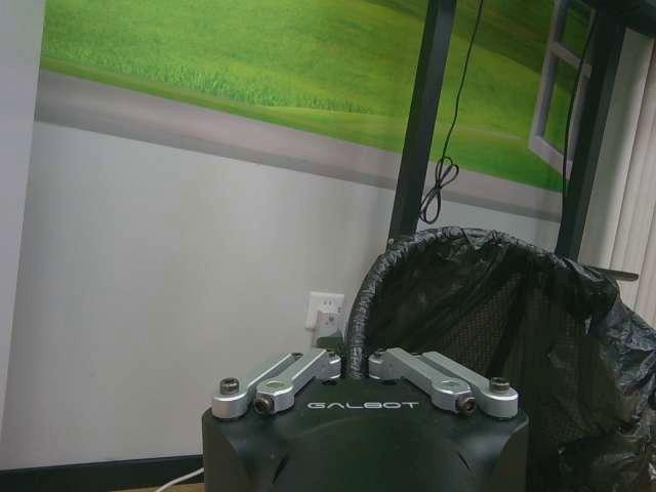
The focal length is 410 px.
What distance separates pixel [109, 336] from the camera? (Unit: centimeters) 76.2 cm
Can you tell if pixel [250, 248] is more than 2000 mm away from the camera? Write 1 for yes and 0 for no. 0
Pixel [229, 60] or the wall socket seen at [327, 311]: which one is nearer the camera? Pixel [229, 60]
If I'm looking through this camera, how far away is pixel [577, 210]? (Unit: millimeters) 1017 mm
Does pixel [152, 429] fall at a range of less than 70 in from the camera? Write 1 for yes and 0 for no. 1
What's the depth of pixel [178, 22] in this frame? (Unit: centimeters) 73.2 cm
